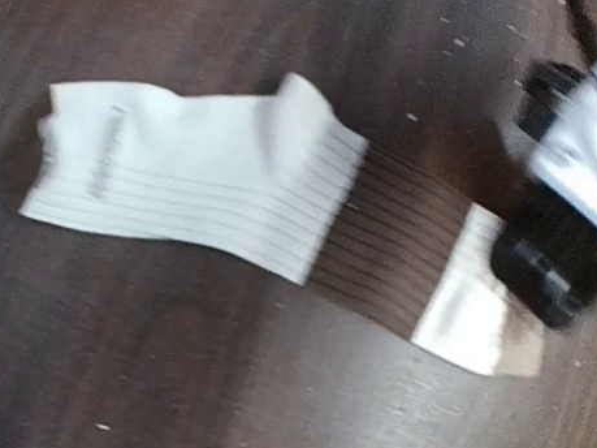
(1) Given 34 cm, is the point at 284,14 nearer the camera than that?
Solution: Yes.
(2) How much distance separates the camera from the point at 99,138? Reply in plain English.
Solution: The camera is 20 cm from the point at 99,138.
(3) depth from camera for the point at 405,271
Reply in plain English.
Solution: The point at 405,271 sits about 21 cm away.
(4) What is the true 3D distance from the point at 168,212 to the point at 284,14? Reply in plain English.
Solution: Roughly 12 cm in a straight line.
